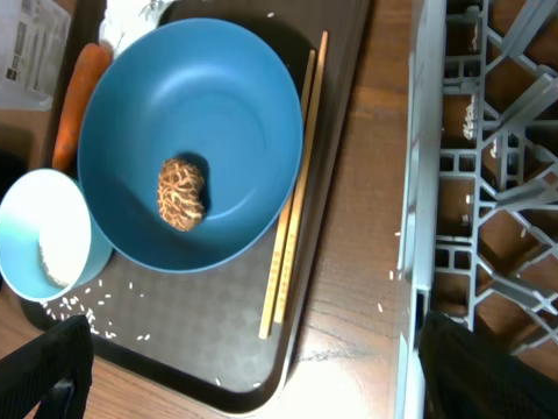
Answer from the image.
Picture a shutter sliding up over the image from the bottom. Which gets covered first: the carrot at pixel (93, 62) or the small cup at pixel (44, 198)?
the small cup
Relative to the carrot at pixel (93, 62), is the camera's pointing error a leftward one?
no
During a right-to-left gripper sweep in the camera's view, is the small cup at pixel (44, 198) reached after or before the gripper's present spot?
after
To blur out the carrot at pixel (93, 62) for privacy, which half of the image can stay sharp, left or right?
right
